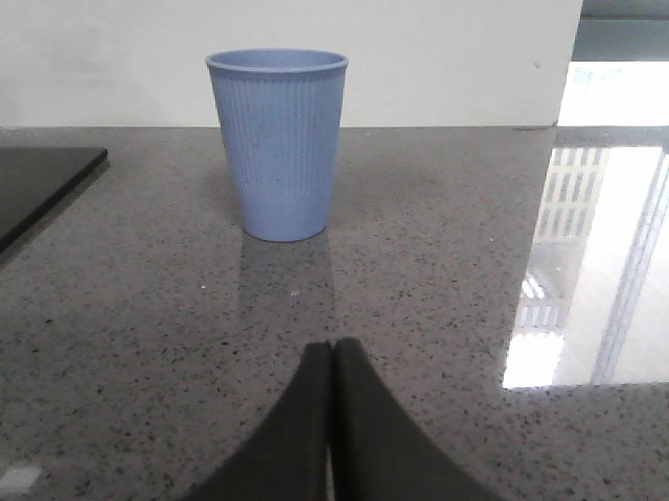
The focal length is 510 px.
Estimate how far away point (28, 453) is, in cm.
17.9
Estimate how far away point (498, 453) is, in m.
0.183
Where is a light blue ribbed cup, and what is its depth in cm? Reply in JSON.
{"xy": [277, 96], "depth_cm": 26.9}
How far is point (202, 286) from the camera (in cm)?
27.5
